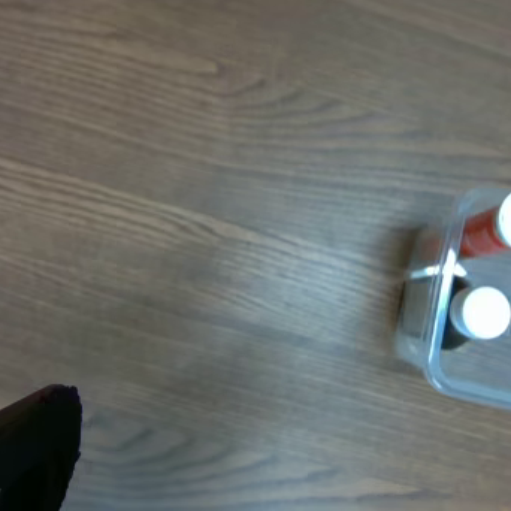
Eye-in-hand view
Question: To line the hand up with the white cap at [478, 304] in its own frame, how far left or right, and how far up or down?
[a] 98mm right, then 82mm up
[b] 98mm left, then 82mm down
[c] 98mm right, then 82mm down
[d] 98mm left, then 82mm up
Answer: c

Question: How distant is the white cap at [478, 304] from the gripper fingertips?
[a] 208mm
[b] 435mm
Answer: a

